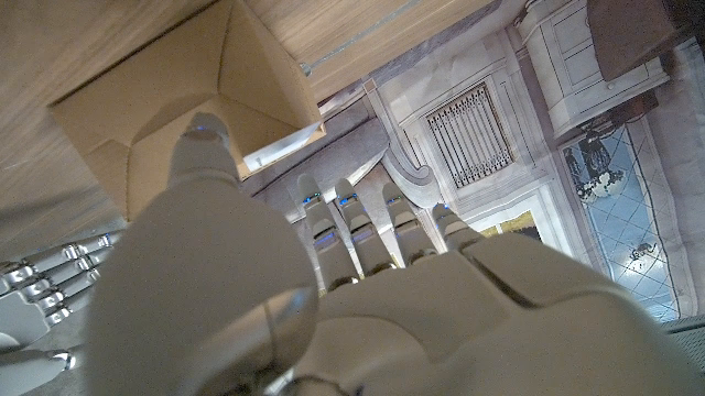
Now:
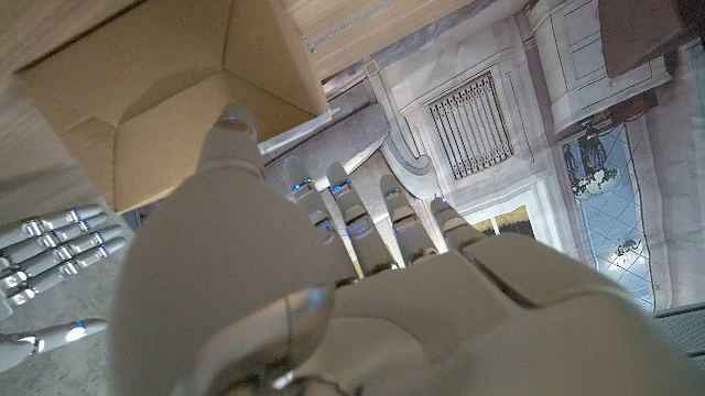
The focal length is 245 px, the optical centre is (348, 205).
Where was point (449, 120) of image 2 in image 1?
[448, 131]
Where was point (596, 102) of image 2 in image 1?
[594, 106]
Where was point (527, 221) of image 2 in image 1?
[533, 227]
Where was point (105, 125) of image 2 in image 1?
[120, 146]
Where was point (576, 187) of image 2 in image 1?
[582, 191]
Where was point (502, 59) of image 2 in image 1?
[496, 70]
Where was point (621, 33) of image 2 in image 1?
[613, 38]
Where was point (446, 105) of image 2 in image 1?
[444, 116]
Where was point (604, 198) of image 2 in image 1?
[612, 201]
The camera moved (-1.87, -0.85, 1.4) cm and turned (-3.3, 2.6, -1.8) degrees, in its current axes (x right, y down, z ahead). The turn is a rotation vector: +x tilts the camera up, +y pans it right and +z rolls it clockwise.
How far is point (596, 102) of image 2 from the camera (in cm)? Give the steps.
In image 1: (594, 106)
Lens distortion: small, but non-square pixels can throw off triangulation
Estimated depth ≈ 52.3 cm
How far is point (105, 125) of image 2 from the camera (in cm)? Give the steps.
In image 1: (120, 146)
Lens distortion: small
Without the rotation = (120, 146) rotated by (3.3, -2.6, 1.8) degrees = (96, 120)
Shift in x = 96 − 105 = -9 px, too small to triangulate
Estimated depth ≈ 14.3 cm
